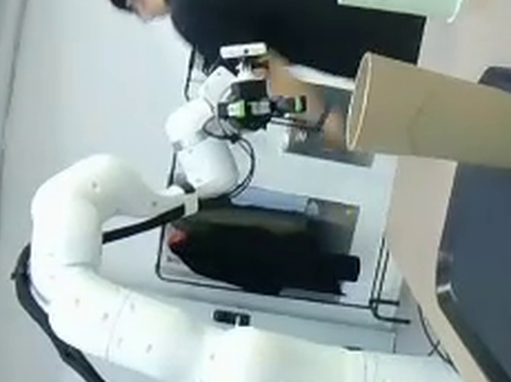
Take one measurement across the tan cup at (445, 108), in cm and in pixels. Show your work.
Actual span ≈ 6.6 cm
Edges: (435, 155), (453, 79)
Span in the image = √((453 − 435)² + (155 − 79)²) = 78 px
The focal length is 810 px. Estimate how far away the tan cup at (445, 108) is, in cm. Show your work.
Depth = focal length × actual span ÷ span in the image = 810 × 6.6 ÷ 78 = 68.5 cm
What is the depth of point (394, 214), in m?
1.247
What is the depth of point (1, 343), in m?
4.456
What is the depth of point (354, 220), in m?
4.451
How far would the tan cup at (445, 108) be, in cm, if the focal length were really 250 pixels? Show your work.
Depth = focal length × actual span ÷ span in the image = 250 × 6.6 ÷ 78 = 21.2 cm
